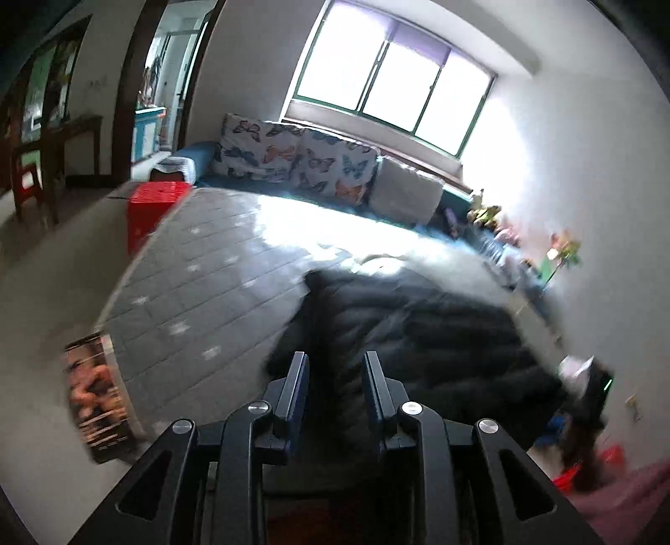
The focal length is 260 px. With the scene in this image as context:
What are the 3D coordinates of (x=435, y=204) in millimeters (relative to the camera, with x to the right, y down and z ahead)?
(905, -765, 2088)

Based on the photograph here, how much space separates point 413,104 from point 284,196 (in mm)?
2130

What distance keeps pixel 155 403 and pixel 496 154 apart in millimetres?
3186

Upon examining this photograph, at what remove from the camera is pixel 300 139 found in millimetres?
1725

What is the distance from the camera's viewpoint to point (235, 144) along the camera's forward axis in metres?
1.613

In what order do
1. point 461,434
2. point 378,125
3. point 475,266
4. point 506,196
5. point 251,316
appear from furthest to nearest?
point 378,125, point 506,196, point 475,266, point 251,316, point 461,434

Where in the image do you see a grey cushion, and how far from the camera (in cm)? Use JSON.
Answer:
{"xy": [406, 189], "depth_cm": 198.9}

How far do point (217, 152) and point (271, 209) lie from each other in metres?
1.427

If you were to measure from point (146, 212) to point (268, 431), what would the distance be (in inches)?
49.81

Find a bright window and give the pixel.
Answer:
[394, 80]

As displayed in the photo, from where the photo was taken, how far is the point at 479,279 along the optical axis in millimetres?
767

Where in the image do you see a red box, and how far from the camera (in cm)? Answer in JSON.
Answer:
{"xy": [151, 214], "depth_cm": 92.9}

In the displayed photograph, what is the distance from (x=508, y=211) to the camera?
1.941 meters

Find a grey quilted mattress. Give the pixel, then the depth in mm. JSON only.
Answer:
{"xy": [201, 260], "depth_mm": 430}

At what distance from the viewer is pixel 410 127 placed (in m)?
2.503

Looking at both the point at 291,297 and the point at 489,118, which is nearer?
the point at 291,297

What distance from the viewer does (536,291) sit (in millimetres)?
1435

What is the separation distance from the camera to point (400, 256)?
690 millimetres

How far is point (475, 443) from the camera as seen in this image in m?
0.059

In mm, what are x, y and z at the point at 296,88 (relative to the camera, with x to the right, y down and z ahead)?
(-417, -2213, 2149)

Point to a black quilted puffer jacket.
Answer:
(423,336)
